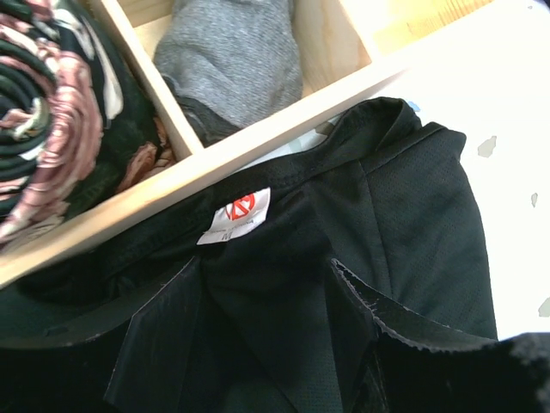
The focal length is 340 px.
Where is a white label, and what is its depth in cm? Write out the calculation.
Pixel: (245, 214)
Opposite edges: (200, 237), (268, 203)
Span in the image = √((268 - 200)² + (237 - 203)²) = 76 px
Physical span ≈ 3.2 cm
Distance = focal length · physical span / span in the image = 340 · 3.2 / 76 = 14.3 cm
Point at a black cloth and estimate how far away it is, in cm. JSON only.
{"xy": [379, 201], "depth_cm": 15.7}
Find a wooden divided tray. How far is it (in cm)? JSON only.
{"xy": [350, 55], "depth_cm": 13.2}
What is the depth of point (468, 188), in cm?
17.4
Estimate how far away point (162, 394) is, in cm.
9.9
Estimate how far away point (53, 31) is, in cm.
7.7
